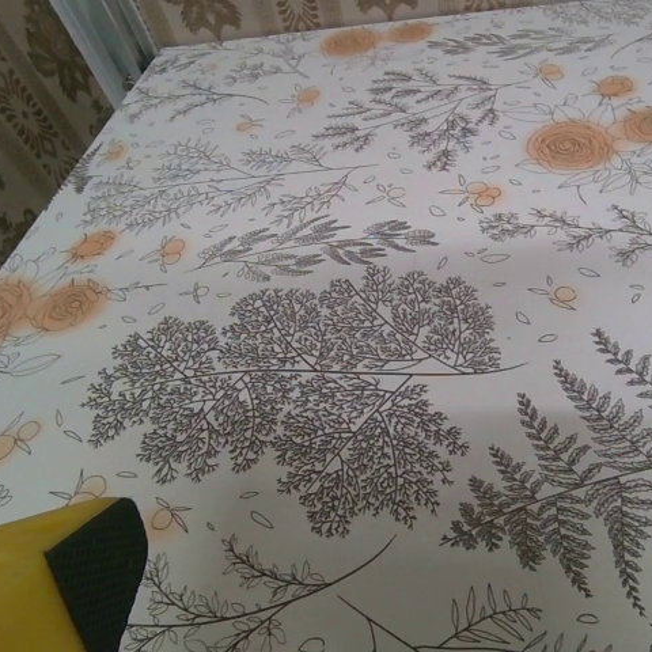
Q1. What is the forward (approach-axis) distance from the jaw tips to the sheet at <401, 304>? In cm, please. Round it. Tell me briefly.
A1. To be level with the sheet at <401, 304>, the gripper must still advance 12 centimeters.

